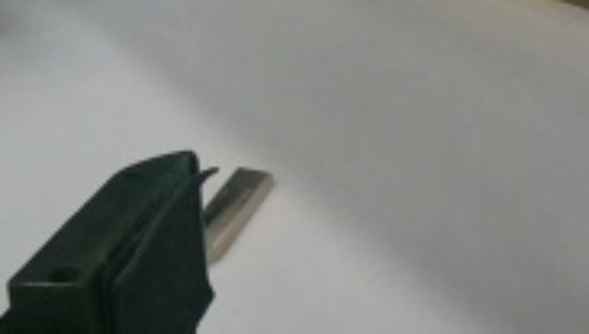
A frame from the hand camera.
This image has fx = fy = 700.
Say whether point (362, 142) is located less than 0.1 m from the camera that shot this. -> no
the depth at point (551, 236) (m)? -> Approximately 0.180 m.
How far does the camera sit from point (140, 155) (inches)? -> Its depth is about 9.5 in.
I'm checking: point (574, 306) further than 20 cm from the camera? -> no
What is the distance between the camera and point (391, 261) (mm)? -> About 185 mm.
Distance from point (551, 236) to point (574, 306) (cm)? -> approx 2.4 cm
